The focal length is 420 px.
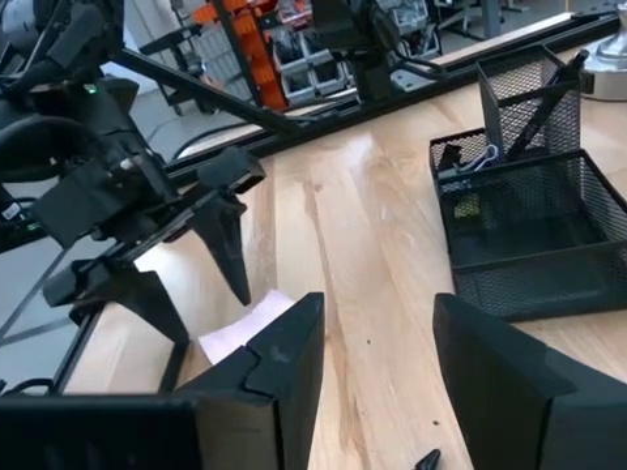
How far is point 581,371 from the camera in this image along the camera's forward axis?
0.06m

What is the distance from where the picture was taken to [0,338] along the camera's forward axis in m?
2.09

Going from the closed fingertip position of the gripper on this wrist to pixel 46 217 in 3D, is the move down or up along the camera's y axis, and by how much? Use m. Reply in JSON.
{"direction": "up", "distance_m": 0.029}

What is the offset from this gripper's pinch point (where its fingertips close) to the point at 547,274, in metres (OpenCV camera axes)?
(0.117, 0.004, 0.125)

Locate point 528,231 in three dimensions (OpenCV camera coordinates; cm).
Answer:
(16.1, -0.2, 30.7)

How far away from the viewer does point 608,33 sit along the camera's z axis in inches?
22.28

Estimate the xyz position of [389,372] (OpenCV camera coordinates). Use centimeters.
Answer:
(4.7, 8.4, 25.5)

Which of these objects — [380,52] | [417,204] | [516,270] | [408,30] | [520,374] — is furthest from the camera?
[408,30]

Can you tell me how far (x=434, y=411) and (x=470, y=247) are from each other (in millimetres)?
136

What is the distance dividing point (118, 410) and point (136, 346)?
36.3cm

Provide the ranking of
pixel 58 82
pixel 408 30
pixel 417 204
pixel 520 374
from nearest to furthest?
1. pixel 520 374
2. pixel 58 82
3. pixel 417 204
4. pixel 408 30

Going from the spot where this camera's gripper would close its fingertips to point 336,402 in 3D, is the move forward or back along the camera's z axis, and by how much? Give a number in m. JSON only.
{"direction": "forward", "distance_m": 0.143}

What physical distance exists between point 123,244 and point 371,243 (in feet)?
0.64

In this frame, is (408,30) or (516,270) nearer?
(516,270)

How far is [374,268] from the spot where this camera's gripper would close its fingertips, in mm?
232

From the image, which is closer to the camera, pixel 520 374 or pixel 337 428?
pixel 520 374

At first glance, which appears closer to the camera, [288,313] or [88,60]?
[288,313]

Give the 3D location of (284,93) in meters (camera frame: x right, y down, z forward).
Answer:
(-0.155, -0.766, 2.301)

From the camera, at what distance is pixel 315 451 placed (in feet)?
0.76

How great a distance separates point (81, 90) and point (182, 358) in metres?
0.21

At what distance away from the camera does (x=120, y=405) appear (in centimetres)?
3.6

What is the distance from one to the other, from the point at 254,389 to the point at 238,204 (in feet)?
0.89

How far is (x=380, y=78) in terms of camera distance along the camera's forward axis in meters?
0.59

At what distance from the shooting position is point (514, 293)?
0.796ft

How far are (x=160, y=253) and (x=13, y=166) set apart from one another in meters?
0.22

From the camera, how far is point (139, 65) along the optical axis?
0.55 metres

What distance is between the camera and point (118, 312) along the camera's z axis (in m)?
0.42
